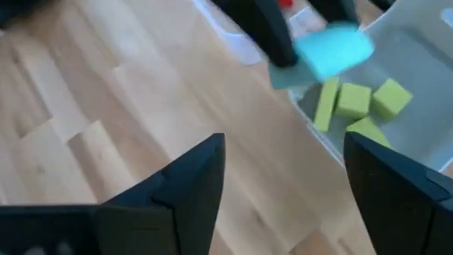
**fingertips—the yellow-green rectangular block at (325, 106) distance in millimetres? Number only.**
202

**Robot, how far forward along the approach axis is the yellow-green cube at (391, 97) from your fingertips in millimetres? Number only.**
187

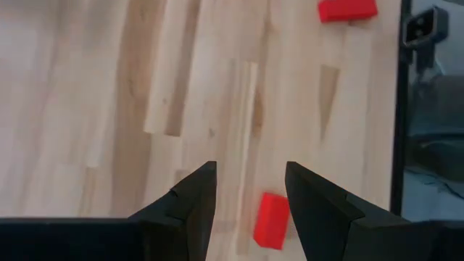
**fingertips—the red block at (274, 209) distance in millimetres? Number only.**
189

